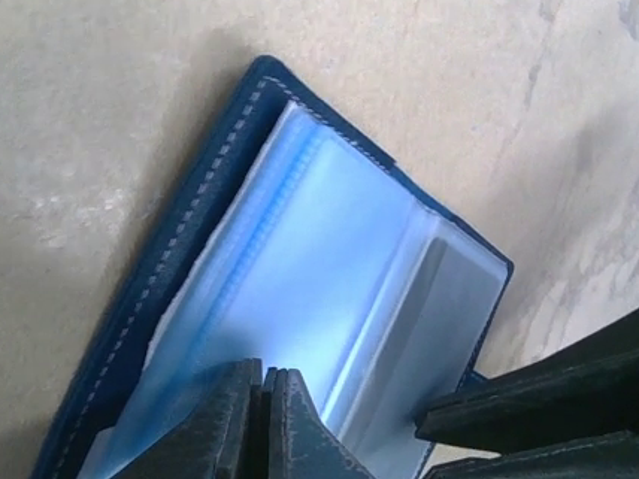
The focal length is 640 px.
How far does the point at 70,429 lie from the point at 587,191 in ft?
0.801

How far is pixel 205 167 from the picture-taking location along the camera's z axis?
12.9cm

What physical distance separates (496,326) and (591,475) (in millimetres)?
95

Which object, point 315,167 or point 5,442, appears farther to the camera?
point 315,167

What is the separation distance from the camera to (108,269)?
0.124 meters

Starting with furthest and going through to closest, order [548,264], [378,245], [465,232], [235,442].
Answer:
1. [548,264]
2. [465,232]
3. [378,245]
4. [235,442]

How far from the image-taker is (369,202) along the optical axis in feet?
0.538

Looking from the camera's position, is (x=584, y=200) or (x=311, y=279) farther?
(x=584, y=200)

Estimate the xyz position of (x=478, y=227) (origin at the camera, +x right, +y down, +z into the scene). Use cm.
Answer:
(5.6, -0.4, 22.8)

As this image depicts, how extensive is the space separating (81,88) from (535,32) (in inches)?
6.29

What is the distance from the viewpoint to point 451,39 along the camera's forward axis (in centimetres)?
18.4

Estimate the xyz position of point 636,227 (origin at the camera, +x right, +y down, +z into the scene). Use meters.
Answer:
(0.176, -0.006, 0.360)

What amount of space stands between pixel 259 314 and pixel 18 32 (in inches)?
2.97

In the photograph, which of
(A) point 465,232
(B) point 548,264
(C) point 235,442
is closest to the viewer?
(C) point 235,442

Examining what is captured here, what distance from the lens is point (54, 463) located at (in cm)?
12.4

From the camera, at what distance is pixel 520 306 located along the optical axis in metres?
0.276

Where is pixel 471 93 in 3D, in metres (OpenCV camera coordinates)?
(0.046, -0.044, 0.199)

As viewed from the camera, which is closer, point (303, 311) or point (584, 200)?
point (303, 311)

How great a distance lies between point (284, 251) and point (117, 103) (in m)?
0.050

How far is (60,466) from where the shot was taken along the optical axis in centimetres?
12.4

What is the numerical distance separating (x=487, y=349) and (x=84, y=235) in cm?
19.2

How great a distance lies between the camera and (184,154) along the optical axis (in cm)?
13.0

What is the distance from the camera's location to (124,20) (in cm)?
11.3
